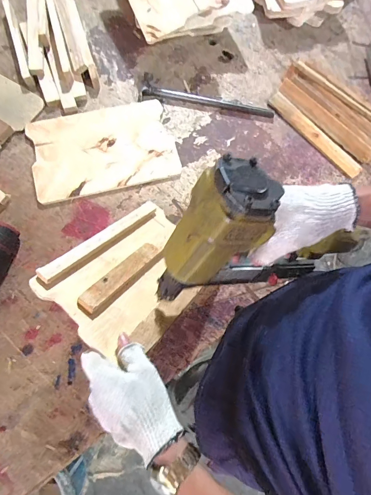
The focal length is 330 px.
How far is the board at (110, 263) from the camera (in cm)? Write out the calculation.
Edge pixels: (39, 299), (168, 219)
Actual size ≈ 23.9 cm
Apparent size = √((168 - 39)² + (299 - 219)²) = 152 px
Depth = focal length × actual size / apparent size = 330 × 23.9 / 152 = 51.9 cm
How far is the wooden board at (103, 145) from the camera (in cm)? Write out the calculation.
Edge pixels: (32, 171), (175, 141)
Actual size ≈ 30.1 cm
Apparent size = √((175 - 32)² + (171 - 141)²) = 146 px
Depth = focal length × actual size / apparent size = 330 × 30.1 / 146 = 68.0 cm
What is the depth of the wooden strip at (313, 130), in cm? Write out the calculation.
Edge pixels: (271, 96), (358, 175)
Actual size ≈ 25.6 cm
Apparent size = √((358 - 271)² + (175 - 96)²) = 118 px
Depth = focal length × actual size / apparent size = 330 × 25.6 / 118 = 71.6 cm
